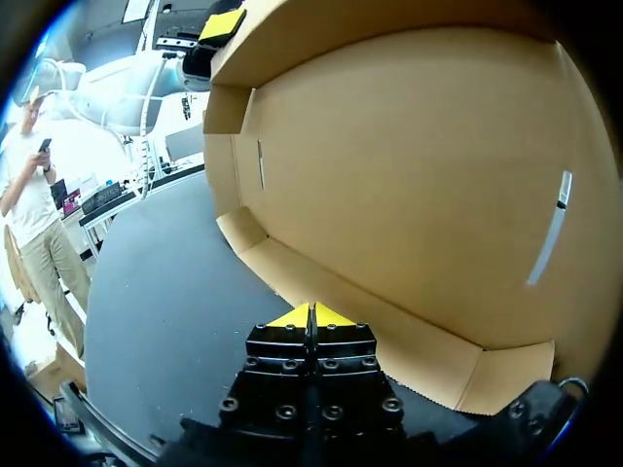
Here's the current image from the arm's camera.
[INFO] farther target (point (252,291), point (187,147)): point (187,147)
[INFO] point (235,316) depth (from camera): 0.107 meters
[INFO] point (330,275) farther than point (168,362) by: 0.065 meters
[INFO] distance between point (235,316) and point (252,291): 0.024 meters
